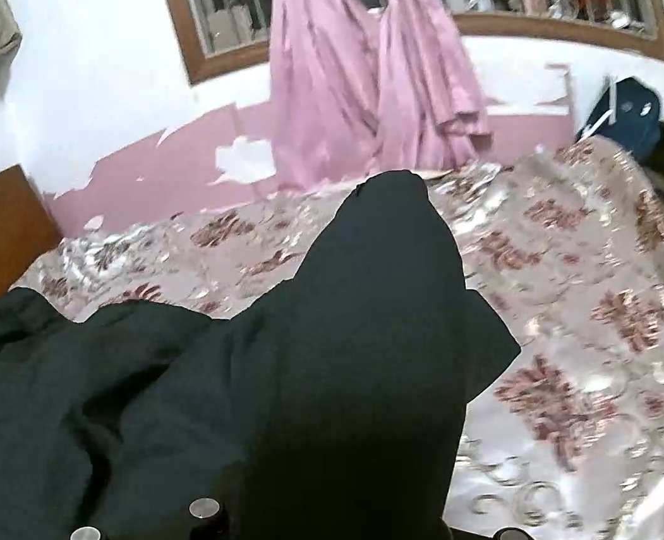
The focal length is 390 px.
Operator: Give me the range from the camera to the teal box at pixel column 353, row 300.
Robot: no teal box visible
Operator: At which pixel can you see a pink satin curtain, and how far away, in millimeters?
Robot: column 354, row 66, 1086 mm
